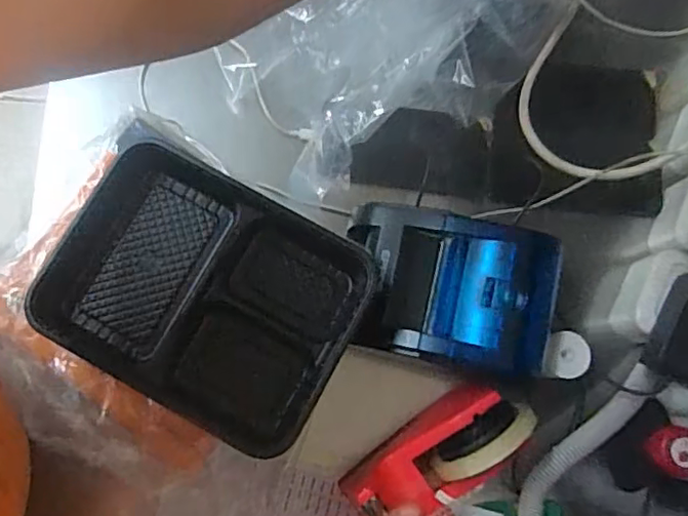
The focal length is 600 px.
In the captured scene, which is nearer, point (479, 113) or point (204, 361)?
point (204, 361)

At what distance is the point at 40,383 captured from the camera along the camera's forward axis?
454mm

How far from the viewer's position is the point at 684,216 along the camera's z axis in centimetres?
56.5

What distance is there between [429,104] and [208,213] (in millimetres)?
271

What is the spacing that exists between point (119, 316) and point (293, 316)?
13.4 centimetres

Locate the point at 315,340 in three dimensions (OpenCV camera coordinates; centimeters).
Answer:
(-2.2, 6.1, 44.9)

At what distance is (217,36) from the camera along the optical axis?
0.320 m

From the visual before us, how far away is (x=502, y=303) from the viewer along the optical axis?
19.11 inches

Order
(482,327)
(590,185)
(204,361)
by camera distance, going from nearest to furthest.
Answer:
(204,361)
(482,327)
(590,185)

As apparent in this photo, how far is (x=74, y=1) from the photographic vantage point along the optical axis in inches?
9.59

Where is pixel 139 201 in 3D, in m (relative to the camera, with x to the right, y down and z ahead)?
(-0.162, -0.045, 0.464)

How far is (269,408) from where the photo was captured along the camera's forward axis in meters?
0.433

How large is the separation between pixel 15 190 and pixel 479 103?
438mm

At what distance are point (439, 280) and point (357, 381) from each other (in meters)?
0.175

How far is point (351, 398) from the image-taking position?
0.610 m

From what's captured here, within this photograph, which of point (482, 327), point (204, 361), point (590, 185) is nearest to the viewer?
point (204, 361)

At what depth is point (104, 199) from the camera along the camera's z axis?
458mm

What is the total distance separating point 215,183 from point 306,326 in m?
0.129

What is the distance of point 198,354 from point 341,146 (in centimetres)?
23.2

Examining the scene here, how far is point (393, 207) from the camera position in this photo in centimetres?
52.0

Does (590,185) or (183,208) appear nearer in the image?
(183,208)

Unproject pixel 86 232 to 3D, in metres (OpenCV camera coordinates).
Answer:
(-0.203, -0.020, 0.458)
